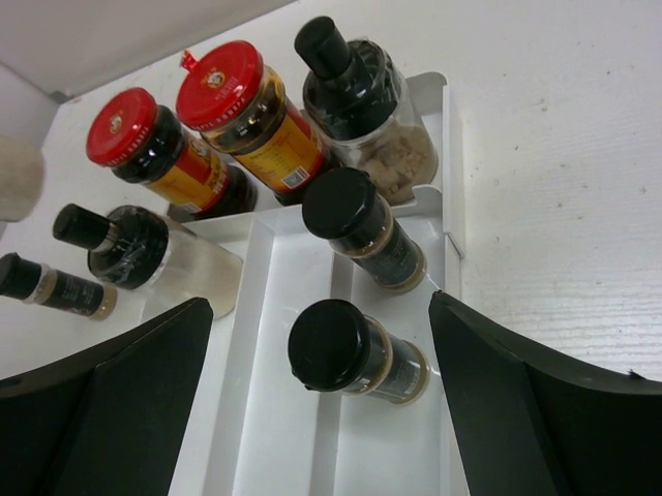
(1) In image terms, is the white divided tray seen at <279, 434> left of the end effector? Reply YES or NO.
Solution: YES
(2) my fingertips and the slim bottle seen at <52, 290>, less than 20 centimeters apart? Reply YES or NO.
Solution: NO
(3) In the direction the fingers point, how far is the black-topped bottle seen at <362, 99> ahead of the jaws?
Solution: Estimated 13.1 centimeters.
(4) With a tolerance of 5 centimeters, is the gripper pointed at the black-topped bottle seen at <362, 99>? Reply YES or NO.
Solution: YES
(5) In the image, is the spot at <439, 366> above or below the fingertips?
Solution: The spot at <439, 366> appears below the fingertips in the image.
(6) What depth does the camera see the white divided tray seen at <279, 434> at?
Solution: Approximately 28.9 centimeters.
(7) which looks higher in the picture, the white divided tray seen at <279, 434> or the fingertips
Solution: The fingertips are higher in the picture.
